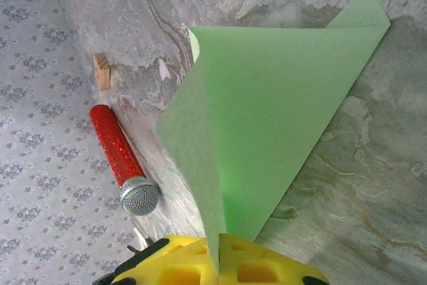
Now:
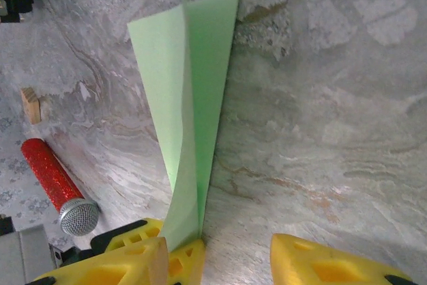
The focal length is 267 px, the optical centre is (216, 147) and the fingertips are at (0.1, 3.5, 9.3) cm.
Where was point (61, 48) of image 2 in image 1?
[142, 16]
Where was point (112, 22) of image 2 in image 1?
out of view
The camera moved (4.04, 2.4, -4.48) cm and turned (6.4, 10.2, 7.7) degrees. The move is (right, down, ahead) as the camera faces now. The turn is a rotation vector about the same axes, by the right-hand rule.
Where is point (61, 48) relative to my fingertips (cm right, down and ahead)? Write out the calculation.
In image 1: (142, 16)
Lens distortion: small, but the point shifts too little to triangulate reliably
Depth ≈ 26.3 cm
Right of the camera ≈ -15.5 cm
Down from the camera ≈ -9.8 cm
Offset = (right, down, depth) - fingertips = (-15.5, -9.8, 26.3) - (0.1, 3.5, 9.3) = (-15.6, -13.3, 17.0) cm
If I closed now, would that point be between the fingertips? no
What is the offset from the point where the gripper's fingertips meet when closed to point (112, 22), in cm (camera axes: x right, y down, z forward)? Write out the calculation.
In image 1: out of view, so can't triangulate
Depth ≈ 17.8 cm
Right of the camera = (x - centre x) · depth / focal length = (112 - 216) · 17.8 / 267 = -6.9 cm
Down from the camera = (y - centre y) · depth / focal length = (22 - 147) · 17.8 / 267 = -8.3 cm
Offset = (right, down, depth) - fingertips = (-6.9, -8.3, 17.8) - (0.1, 3.5, 9.3) = (-7.0, -11.8, 8.5) cm
If I closed now, would that point be between the fingertips? no
